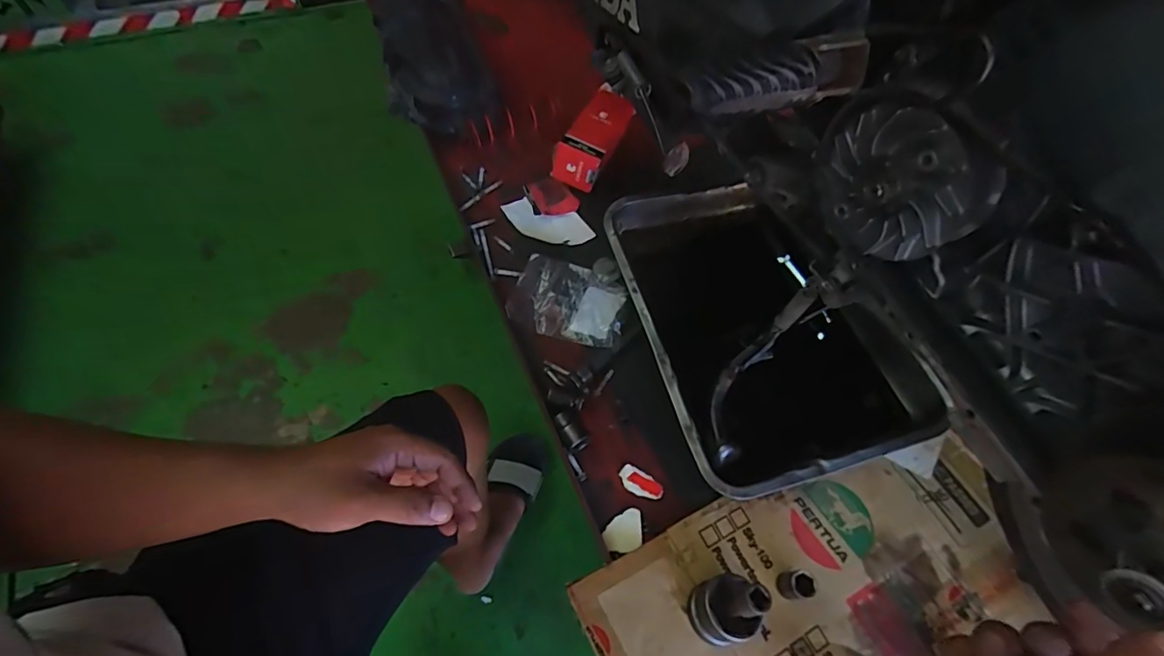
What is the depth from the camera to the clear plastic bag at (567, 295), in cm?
65.1
